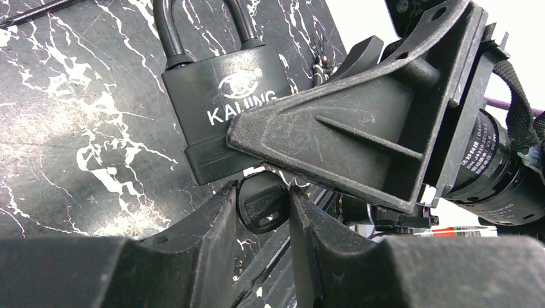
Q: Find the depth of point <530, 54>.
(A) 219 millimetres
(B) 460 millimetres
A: B
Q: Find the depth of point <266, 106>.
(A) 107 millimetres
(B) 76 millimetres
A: A
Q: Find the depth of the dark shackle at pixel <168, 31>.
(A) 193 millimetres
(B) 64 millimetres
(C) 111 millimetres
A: C
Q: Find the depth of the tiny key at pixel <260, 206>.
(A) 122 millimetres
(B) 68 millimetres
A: A
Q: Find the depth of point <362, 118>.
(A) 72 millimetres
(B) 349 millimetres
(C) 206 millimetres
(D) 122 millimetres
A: D
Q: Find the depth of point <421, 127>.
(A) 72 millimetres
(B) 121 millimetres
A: B
